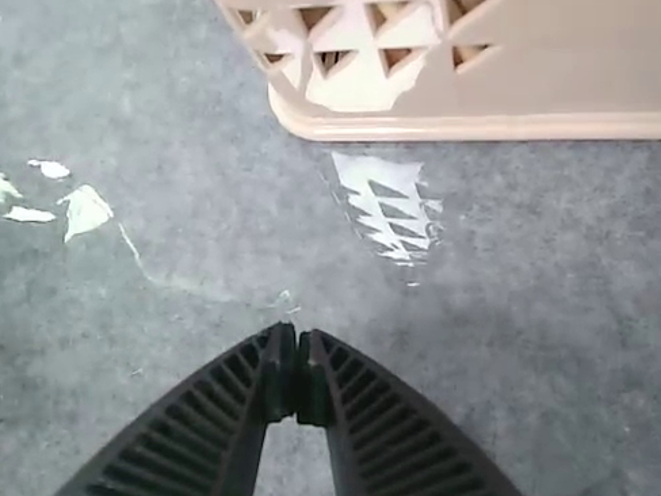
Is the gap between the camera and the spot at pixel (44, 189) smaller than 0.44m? Yes.
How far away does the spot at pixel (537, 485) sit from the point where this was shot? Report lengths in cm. 13.9cm.
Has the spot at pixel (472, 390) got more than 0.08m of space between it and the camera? Yes.
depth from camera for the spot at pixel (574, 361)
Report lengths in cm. 14.5cm.
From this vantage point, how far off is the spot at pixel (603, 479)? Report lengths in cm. 13.6cm.
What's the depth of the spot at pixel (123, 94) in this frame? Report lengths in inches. 8.1in.
